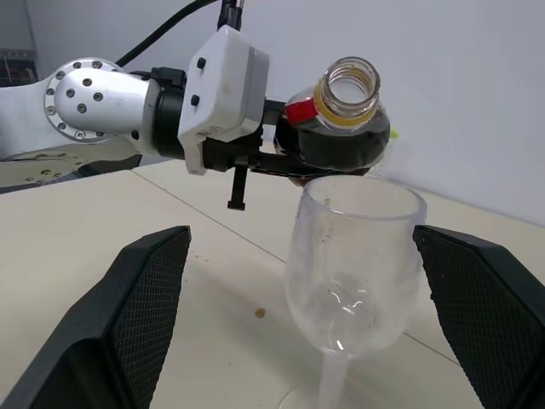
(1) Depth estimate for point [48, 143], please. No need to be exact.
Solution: 207 millimeters
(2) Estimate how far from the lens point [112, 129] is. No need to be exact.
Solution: 211 millimeters
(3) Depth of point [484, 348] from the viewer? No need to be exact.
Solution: 70 millimeters
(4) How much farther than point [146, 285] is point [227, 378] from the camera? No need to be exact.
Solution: 197 millimeters
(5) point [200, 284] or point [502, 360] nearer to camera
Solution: point [502, 360]
